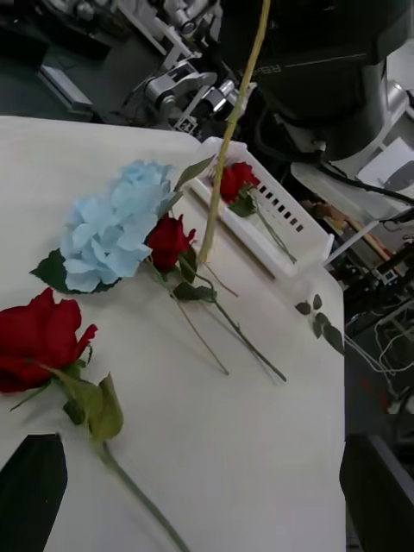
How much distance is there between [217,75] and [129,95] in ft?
5.02

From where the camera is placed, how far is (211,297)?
0.53 metres

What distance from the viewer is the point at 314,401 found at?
0.54 m

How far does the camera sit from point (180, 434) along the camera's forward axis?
0.34m

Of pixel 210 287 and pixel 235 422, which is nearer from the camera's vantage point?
pixel 235 422

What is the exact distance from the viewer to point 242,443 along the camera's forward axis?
385 millimetres

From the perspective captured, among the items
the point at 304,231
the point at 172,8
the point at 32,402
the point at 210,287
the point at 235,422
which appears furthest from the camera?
the point at 172,8

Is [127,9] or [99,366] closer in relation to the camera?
[99,366]

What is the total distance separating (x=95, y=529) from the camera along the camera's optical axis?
0.24 metres

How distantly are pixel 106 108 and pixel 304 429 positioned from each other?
2.99 metres

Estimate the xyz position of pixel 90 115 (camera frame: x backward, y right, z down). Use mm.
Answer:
(-2472, -847, -1188)

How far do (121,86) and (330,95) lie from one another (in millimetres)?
3770

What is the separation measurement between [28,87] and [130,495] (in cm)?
263.2

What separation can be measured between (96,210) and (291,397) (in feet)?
1.26

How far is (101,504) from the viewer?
0.25m

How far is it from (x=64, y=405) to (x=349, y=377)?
282.8 cm

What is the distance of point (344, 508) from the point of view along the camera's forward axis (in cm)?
42.8

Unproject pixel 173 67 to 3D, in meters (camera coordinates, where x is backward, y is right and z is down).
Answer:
(-2.082, -0.195, -1.297)

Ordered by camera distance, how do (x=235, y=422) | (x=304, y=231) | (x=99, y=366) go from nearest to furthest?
(x=99, y=366) → (x=235, y=422) → (x=304, y=231)

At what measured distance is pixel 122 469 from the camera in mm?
281

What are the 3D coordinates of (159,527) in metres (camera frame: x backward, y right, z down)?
(-0.270, -0.037, 0.203)

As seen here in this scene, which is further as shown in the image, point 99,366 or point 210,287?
point 210,287

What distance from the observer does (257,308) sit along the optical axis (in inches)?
24.50
